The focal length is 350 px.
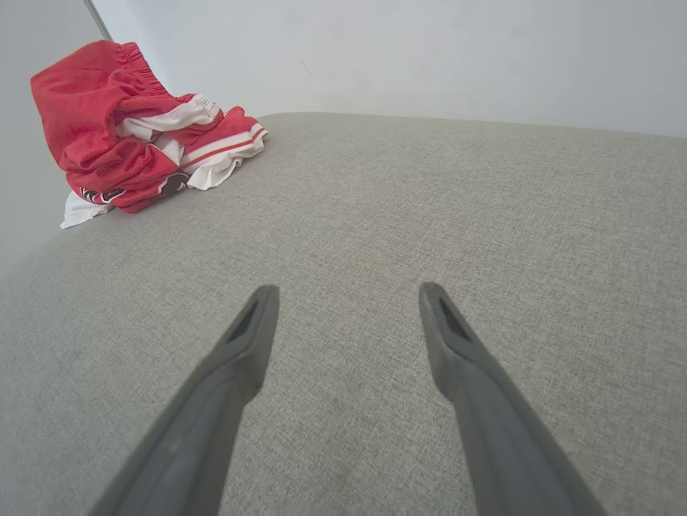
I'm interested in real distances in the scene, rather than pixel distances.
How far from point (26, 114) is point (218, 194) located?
0.792 meters

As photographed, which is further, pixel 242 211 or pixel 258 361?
pixel 242 211

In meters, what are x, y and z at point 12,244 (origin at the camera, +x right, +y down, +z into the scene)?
(-0.774, -0.033, 0.831)

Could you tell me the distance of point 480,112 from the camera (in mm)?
513

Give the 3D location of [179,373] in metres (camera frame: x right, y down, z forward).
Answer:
(-0.093, 0.065, 0.197)

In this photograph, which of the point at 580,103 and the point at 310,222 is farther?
the point at 580,103

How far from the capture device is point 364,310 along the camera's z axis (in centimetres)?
18.6

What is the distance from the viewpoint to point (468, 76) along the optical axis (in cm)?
49.9

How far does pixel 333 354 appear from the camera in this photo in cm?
17.2

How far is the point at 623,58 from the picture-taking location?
37.9cm

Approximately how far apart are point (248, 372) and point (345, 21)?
2.086 feet

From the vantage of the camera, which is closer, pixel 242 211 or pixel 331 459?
pixel 331 459

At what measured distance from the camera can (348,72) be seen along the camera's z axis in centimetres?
62.3

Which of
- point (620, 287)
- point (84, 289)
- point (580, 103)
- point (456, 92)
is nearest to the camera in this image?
point (620, 287)

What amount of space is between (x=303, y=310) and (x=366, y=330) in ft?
0.138

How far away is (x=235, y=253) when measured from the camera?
26.0 cm

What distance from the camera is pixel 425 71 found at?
0.535m

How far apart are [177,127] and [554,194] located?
1.068ft

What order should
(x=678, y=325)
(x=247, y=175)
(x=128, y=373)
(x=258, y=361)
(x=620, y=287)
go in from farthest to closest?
(x=247, y=175), (x=128, y=373), (x=620, y=287), (x=678, y=325), (x=258, y=361)

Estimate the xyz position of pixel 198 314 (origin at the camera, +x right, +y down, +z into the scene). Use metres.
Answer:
(-0.092, 0.036, 0.225)

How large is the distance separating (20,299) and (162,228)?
0.159 m

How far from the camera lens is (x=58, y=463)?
0.608 feet

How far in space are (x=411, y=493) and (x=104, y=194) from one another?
1.236 ft
